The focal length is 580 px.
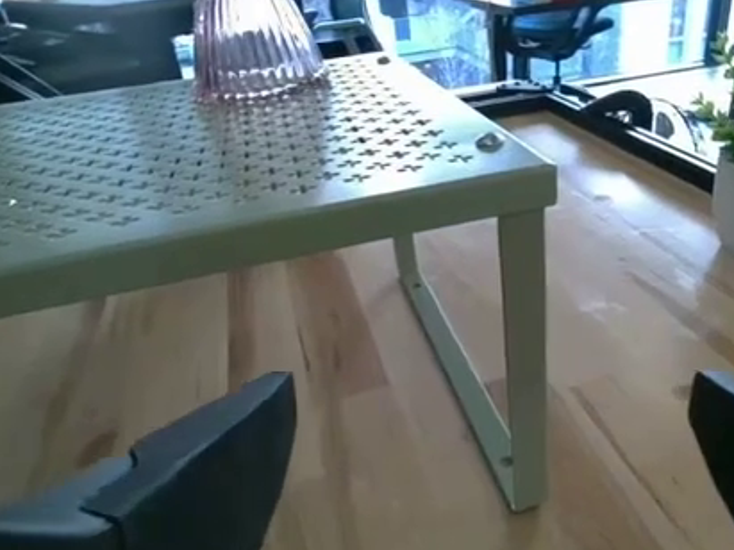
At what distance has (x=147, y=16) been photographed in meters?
1.110

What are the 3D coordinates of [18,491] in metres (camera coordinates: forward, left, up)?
(0.299, 0.165, -0.104)

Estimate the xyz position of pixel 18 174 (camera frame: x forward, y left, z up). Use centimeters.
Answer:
(21.7, 11.8, 3.4)

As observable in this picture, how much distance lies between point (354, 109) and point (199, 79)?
95mm

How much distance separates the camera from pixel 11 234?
0.166 m

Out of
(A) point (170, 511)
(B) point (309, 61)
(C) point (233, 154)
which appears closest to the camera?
(A) point (170, 511)

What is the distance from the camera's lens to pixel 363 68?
31.7 cm

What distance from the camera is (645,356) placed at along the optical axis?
1.005 ft

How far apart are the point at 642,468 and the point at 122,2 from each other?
1.183 meters

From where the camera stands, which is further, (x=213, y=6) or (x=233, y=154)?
(x=213, y=6)

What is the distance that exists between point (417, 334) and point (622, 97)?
1.467 ft

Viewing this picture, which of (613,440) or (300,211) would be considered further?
(613,440)

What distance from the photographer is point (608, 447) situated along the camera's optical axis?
0.258 meters

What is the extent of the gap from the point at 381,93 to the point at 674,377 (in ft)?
0.684

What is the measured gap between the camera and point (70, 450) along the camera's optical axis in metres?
0.318

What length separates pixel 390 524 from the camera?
244 millimetres

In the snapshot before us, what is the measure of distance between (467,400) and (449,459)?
0.039 m

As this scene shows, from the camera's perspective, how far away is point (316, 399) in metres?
0.322

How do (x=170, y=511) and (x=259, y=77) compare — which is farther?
(x=259, y=77)

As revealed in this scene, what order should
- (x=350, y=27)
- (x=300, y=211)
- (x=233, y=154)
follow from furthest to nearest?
(x=350, y=27) > (x=233, y=154) > (x=300, y=211)

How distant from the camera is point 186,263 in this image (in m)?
0.155

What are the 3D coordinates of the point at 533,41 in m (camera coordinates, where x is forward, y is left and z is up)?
(2.822, -0.831, 1.161)

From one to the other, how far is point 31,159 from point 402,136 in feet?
0.454
